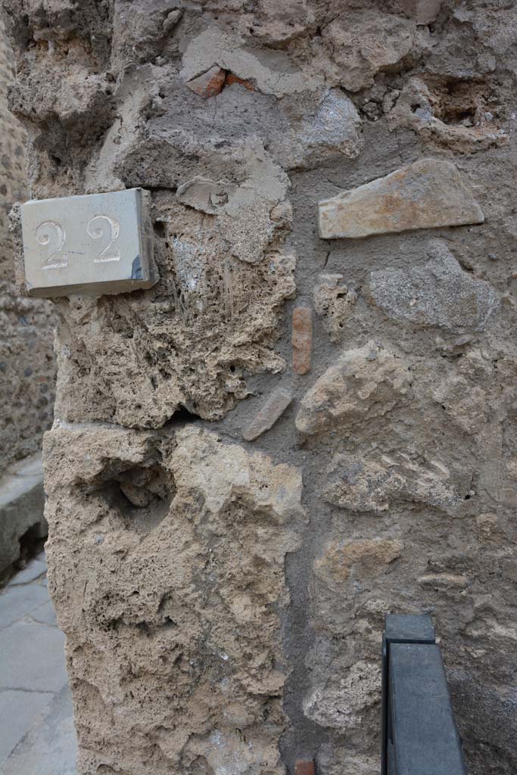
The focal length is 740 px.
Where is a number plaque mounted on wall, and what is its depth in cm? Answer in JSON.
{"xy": [88, 244], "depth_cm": 90.0}
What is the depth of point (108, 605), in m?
0.947
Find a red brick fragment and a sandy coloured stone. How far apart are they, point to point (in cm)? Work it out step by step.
Red brick fragment: at (301, 340), depth ≈ 91.6 cm
Sandy coloured stone: at (400, 202), depth ≈ 87.4 cm
Gap across the image ≈ 19.6 cm
Depth gap = 91.6 - 87.4 = 4.2 cm
Straight-line distance = √(gap across the image² + depth gap²) = √(19.6² + 4.2²) = 20.0 cm
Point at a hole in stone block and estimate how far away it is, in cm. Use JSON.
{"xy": [138, 496], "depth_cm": 100.7}
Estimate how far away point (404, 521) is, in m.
0.907
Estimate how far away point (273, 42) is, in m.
0.891
